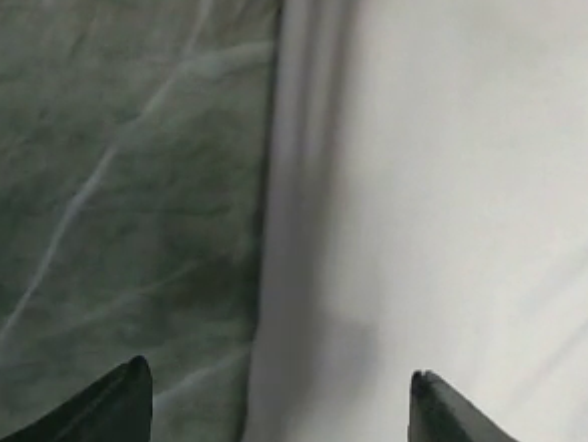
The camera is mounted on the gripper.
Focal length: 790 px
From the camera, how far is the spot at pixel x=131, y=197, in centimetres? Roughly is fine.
~16 centimeters
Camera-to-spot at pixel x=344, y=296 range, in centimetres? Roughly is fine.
~17 centimeters
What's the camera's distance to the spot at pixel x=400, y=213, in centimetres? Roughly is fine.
~17 centimeters
